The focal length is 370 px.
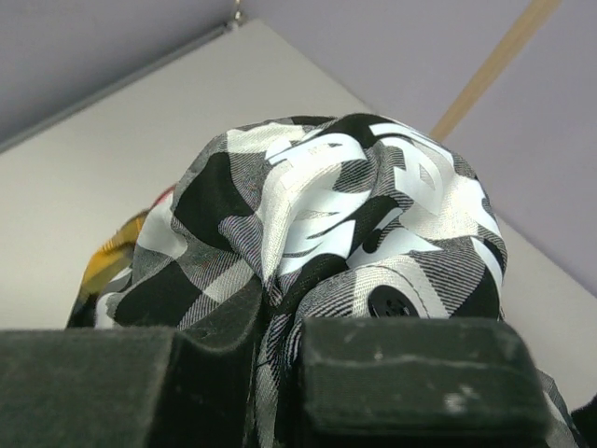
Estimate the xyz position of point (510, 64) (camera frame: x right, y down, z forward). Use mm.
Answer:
(278, -212, 491)

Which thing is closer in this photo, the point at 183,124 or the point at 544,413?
the point at 544,413

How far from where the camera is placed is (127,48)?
0.638 m

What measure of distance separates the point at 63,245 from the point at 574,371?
78.0 cm

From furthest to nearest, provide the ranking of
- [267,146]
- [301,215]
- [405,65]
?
[405,65] → [267,146] → [301,215]

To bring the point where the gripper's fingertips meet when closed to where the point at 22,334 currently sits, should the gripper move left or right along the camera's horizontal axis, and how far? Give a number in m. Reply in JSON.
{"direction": "left", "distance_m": 0.023}

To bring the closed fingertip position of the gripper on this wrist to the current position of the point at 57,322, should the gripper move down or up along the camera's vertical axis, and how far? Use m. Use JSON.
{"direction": "down", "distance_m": 0.111}

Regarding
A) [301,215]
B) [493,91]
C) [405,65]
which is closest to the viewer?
[301,215]

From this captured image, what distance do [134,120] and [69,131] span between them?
0.320ft

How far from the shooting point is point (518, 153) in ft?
1.856

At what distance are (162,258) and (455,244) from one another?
4.92 inches

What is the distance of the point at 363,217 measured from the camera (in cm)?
10.3

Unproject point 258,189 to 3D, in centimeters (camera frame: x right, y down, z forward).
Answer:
(-1.6, -1.1, 12.8)

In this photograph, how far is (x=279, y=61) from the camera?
0.717 m

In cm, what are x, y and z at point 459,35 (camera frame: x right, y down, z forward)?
(21.6, -26.1, 50.9)

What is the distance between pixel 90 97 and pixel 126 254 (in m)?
0.444

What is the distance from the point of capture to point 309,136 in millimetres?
131

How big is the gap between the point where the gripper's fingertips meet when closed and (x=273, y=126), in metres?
0.057

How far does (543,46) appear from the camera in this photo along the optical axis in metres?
0.451

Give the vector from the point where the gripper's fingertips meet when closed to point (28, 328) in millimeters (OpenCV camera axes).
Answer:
(-341, 116, 301)

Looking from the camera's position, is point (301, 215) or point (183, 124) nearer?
point (301, 215)

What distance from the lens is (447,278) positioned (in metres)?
0.095

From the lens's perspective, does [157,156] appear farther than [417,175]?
Yes

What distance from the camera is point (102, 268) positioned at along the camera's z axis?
314 millimetres

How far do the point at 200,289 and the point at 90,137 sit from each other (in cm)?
54.6

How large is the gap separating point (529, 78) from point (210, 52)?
1.771 ft

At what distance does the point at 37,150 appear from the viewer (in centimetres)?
54.8
